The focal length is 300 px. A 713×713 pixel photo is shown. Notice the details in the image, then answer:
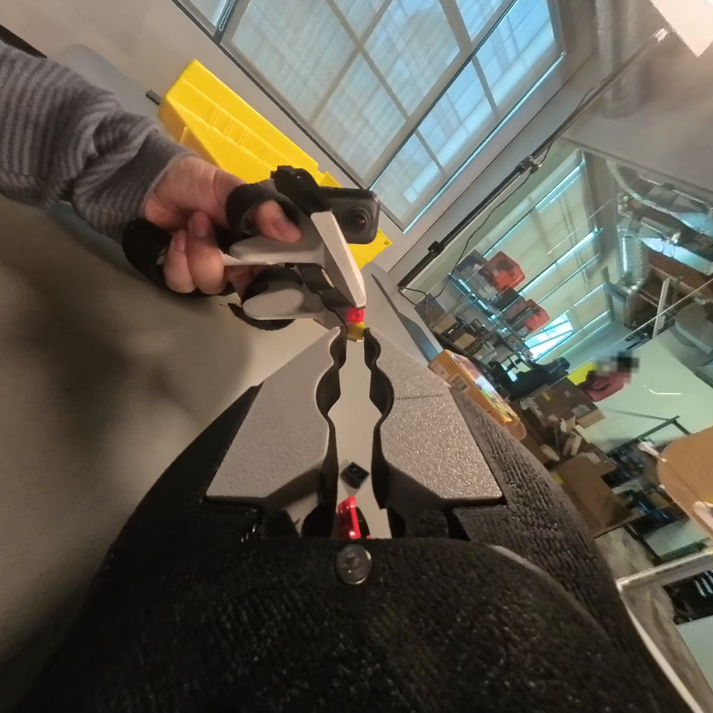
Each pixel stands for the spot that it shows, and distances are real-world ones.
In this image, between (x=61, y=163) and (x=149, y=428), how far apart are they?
150 millimetres

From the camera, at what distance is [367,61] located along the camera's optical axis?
7.680 ft

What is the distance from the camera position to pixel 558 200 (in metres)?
4.08

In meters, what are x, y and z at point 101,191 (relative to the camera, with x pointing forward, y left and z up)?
(0.170, 0.145, 0.094)

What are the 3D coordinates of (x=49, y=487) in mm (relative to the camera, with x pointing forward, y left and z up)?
(107, 110, -47)

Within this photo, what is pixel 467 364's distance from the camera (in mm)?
592

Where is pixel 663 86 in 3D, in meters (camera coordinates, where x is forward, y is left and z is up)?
(2.461, -2.525, 2.220)

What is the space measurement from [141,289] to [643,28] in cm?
366.7

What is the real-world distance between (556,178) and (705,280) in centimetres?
233.8

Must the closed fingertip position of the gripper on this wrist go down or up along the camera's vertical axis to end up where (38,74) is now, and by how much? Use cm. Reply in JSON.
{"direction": "up", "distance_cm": 13.1}

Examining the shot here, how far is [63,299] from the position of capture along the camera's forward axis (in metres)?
0.16

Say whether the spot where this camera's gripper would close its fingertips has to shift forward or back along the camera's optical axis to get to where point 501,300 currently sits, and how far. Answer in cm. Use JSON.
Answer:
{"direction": "forward", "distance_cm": 405.8}

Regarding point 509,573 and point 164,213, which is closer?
point 509,573

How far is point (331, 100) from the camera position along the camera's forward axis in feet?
7.98

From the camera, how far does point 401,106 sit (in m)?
2.65

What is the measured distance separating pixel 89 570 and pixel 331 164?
3206 mm

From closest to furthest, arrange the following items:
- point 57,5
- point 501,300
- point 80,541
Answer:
point 80,541, point 57,5, point 501,300

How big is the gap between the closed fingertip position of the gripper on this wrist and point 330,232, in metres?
0.06

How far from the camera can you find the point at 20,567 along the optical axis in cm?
9.1

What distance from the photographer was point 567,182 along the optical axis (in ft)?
12.79

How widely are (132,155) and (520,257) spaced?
5.41 meters

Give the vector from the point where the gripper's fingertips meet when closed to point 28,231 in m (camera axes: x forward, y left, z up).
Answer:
(0.015, 0.184, 0.057)

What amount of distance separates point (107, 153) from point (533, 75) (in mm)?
4140

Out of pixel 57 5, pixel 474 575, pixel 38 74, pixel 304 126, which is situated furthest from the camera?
pixel 304 126

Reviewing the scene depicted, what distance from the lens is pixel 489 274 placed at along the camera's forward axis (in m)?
3.85

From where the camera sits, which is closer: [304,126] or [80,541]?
[80,541]

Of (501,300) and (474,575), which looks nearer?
(474,575)
